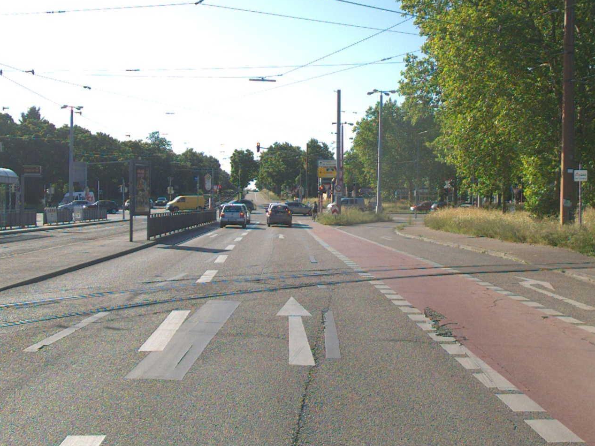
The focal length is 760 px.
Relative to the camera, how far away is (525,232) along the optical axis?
92.2 ft

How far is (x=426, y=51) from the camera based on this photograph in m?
38.3

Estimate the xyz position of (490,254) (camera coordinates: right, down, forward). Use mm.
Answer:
(5787, 905, 22810)

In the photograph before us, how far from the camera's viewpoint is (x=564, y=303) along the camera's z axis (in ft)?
38.7

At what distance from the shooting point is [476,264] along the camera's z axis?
19.0 m

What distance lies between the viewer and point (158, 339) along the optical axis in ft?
27.4

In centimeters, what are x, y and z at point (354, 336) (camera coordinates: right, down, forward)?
(64, 123, 863)

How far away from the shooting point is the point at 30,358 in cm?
739

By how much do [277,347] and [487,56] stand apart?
24.7 m

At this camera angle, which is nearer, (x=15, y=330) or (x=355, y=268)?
(x=15, y=330)

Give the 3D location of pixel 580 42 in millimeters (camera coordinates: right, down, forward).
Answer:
(12100, -7342, 32270)

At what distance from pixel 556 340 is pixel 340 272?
8.20 m

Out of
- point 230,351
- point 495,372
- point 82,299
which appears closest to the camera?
point 495,372

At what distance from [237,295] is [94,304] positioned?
229 cm

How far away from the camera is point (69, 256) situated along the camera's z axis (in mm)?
19670

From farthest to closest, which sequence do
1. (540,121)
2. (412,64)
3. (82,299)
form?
(412,64) → (540,121) → (82,299)

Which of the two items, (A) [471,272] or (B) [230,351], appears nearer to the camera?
(B) [230,351]

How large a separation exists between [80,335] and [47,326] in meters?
0.71

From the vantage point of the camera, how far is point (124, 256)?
21325 millimetres

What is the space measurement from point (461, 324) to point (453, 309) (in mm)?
1247

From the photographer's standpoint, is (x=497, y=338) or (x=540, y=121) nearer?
(x=497, y=338)

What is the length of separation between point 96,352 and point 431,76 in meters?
31.9

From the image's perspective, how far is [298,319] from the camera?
9802mm
